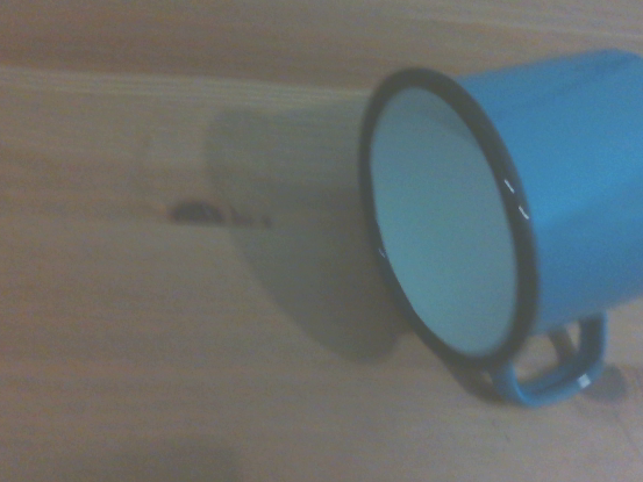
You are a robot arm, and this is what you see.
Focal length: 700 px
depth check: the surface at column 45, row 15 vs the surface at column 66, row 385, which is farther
the surface at column 45, row 15
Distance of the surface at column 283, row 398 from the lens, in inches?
9.4 in
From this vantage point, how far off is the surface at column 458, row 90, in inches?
7.7 in
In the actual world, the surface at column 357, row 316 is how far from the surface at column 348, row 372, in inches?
0.8 in
